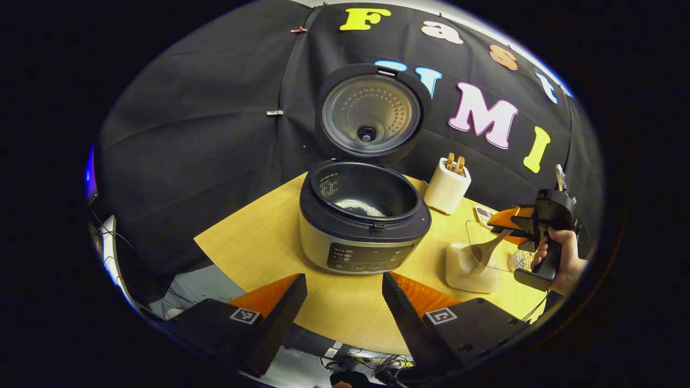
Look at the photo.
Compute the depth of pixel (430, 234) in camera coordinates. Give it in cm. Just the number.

43.8

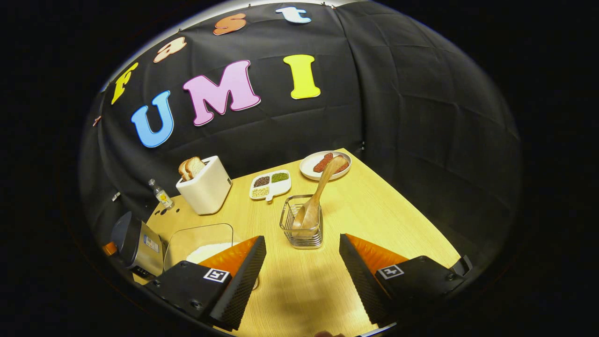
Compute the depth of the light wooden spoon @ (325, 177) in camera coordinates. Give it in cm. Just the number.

26.6

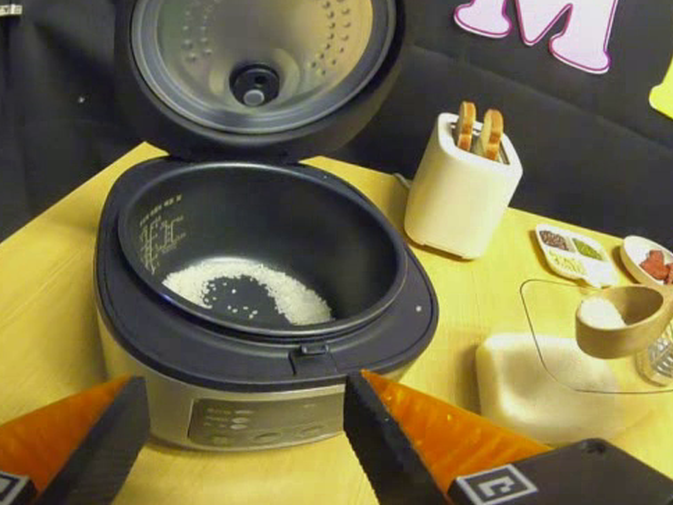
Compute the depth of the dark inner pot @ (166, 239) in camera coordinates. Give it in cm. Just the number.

36.9

